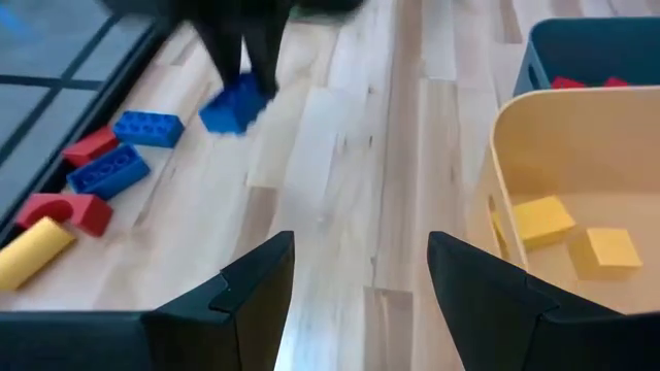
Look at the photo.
Question: What lateral correction lines the TCP up with the yellow cylinder located at <44, 240> in centimeters?
Answer: Left 25.7 cm

Question: lateral delta fingertips to the red arch block located at <80, 209>
(in centimeters)
Answer: Left 23.3 cm

Question: How far must the arm move sideways so the gripper is aligned with the small blue block located at <118, 169> in centimeters?
Answer: Left 22.5 cm

Question: How far ahead, along the approach direction, is the yellow cylinder located at <44, 240> from the gripper fingers in centimeters?
Answer: Approx. 15.2 cm

